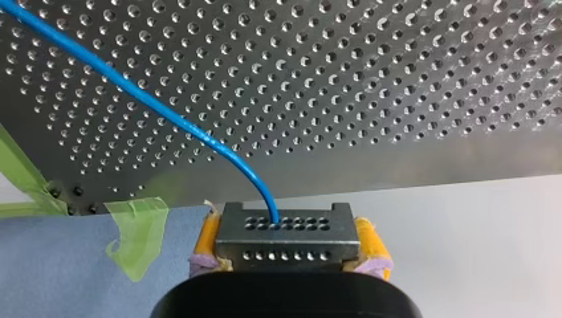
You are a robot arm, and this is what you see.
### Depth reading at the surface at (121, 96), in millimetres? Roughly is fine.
351 millimetres

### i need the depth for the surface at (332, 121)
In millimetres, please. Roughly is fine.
355 millimetres

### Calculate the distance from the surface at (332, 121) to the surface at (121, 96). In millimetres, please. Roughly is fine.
186 millimetres

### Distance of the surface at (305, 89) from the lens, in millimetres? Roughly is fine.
334 millimetres

